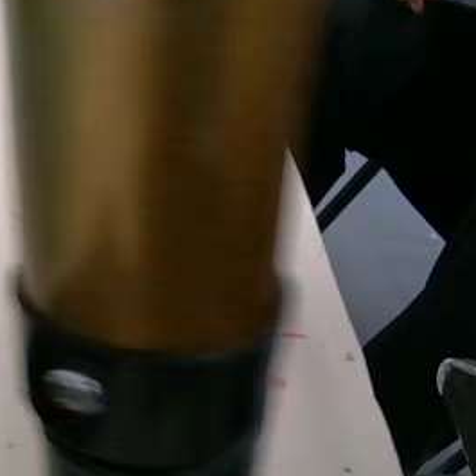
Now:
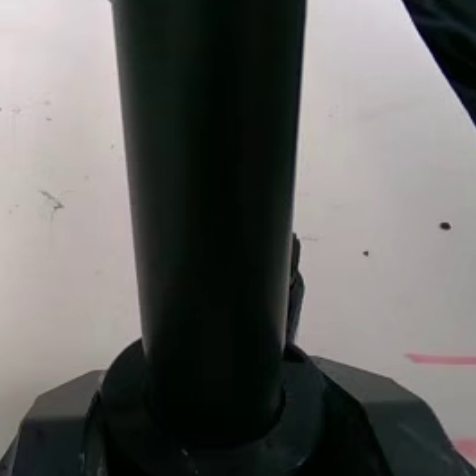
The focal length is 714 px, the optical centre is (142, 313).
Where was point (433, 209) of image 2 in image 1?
hidden
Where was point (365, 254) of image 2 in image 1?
hidden
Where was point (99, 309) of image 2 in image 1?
hidden
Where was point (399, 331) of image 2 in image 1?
hidden
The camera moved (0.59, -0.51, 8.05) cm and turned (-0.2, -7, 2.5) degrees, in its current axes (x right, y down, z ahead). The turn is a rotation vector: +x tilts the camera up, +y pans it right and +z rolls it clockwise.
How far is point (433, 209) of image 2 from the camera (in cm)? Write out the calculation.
Same point in image 1: hidden, so can't triangulate
Depth by eye: about 15.5 cm
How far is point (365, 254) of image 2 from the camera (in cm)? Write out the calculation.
Same point in image 1: hidden, so can't triangulate
Depth by eye: about 14.3 cm
